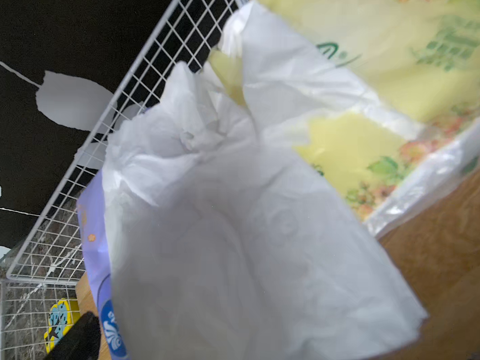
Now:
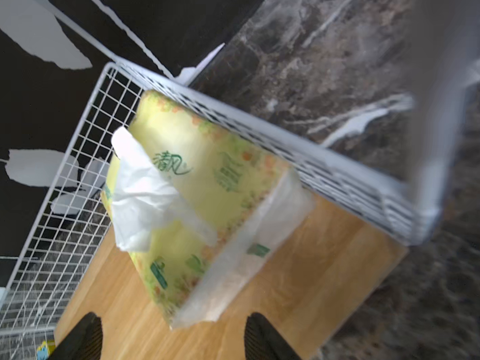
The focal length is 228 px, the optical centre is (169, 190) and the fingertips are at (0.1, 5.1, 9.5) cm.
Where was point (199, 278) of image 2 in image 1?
[395, 186]
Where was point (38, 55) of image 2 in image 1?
out of view
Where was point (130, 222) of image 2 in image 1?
[278, 106]
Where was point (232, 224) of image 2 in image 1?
[468, 107]
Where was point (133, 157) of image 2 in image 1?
[269, 37]
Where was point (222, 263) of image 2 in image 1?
[448, 158]
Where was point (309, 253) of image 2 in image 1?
out of view
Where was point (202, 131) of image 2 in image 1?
out of view
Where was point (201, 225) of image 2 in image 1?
[394, 118]
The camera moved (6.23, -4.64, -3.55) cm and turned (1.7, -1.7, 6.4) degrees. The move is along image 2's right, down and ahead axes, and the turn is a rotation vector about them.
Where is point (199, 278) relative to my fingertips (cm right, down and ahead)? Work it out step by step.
Match in image 1: (395, 186)
Lens distortion: small
Without the rotation = (395, 186) rotated by (-1.7, 1.7, -6.4) degrees = (407, 166)
Shift in x = 407 - 199 = 208 px
Pixels from centre = 407 - 169 = 238 px
Depth = (focal length * move right - pixels from centre * move ahead) / shift = (228 * 6.23 - 238 * (-3.55)) / 208 = (1420.44 - (-844.9)) / 208 = 2265.34 / 208 = 10.9 cm
Right of the camera ~ 1.4 cm
Down from the camera ~ 3.9 cm
From the fingertips = (right, down, depth) - fingertips = (1.4, 3.9, 10.9) - (0.1, 5.1, 9.5) = (1.3, -1.2, 1.4) cm
Is that point where the fingertips would close? no
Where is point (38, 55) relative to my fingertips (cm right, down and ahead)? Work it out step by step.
Match in image 1: out of view, so can't triangulate
Depth by eye ~ 20.7 cm
Right of the camera ~ -12.0 cm
Down from the camera ~ -11.5 cm
From the fingertips = (right, down, depth) - fingertips = (-12.0, -11.5, 20.7) - (0.1, 5.1, 9.5) = (-12.1, -16.6, 11.2) cm
Is that point where the fingertips would close? no
